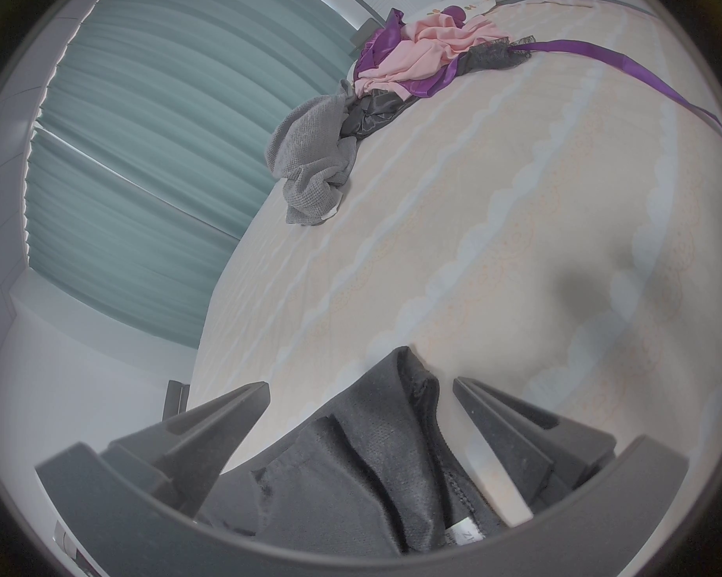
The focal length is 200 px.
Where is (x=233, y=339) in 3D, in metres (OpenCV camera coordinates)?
(-0.261, 0.106, 0.369)

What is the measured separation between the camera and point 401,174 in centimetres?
18.0

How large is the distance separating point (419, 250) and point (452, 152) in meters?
0.097

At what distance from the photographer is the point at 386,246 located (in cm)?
15.6

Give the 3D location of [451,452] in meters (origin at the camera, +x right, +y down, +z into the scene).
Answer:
(0.041, 0.074, 0.073)

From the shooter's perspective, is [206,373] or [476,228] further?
[206,373]

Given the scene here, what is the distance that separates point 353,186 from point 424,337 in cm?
21.4

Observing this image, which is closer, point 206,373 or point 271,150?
point 271,150

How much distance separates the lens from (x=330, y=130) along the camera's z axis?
0.259 meters

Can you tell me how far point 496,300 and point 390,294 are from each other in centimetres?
6.6

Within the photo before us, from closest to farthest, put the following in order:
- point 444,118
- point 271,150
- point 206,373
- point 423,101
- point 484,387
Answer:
point 484,387, point 444,118, point 423,101, point 271,150, point 206,373

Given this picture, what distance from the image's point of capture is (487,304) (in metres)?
0.089

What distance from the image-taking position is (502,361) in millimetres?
75

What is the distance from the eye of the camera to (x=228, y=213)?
4.127 feet

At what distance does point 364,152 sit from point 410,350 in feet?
0.943

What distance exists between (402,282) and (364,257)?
51 millimetres

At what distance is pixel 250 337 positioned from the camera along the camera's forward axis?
297 millimetres

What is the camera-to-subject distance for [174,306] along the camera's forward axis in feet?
5.060

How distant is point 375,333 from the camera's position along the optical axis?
0.131 metres

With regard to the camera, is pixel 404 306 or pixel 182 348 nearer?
pixel 404 306

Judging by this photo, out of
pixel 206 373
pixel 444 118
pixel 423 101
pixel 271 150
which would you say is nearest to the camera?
pixel 444 118

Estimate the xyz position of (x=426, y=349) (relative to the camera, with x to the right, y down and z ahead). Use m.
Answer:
(0.035, 0.032, 0.103)

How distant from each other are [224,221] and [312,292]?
152.7cm
